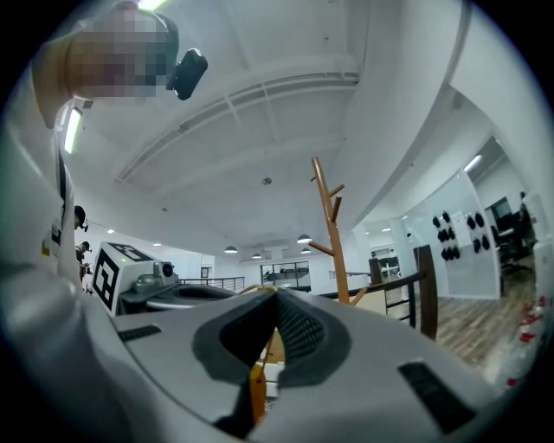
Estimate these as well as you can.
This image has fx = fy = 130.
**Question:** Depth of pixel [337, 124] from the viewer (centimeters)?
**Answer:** 199.7 cm

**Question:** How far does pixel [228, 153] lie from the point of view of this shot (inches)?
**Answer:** 99.8 in

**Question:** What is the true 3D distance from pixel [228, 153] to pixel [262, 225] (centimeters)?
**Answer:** 358.0 cm

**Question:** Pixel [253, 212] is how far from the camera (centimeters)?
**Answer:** 480.7 cm

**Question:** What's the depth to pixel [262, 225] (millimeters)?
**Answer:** 5702 mm

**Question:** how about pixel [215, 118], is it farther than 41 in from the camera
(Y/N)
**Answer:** Y

